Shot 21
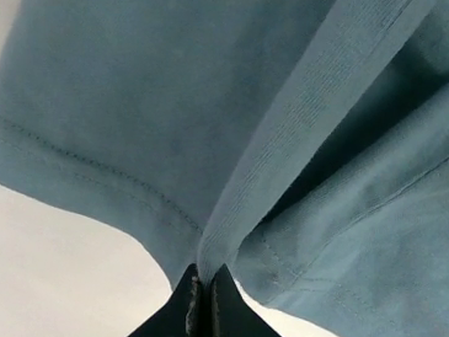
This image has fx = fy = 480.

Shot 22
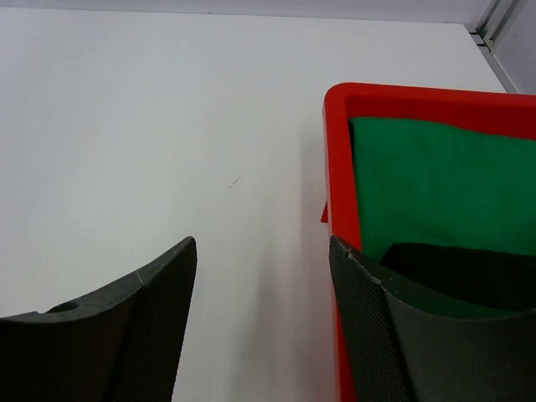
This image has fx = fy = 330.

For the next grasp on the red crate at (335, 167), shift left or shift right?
right
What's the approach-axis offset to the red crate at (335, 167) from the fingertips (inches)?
2.1
